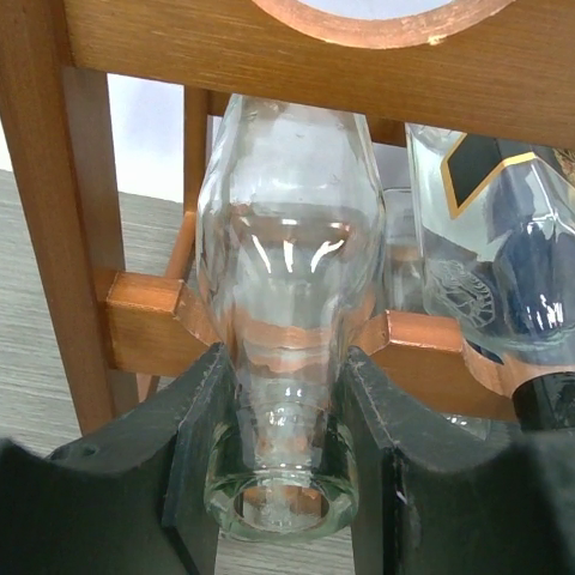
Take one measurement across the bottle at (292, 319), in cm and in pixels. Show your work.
True size ~ 4.0 cm
Edge pixels: (209, 315), (361, 324)
Apparent size = sqrt((361 - 209)**2 + (324 - 315)**2) = 152 px
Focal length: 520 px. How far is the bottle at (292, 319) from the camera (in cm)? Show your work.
Depth = focal length * true size / apparent size = 520 * 4.0 / 152 = 13.7 cm
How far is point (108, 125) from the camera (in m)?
0.136
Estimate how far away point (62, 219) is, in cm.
13.3
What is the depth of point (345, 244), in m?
0.134
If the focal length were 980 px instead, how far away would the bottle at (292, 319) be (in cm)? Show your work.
Depth = focal length * true size / apparent size = 980 * 4.0 / 152 = 25.8 cm
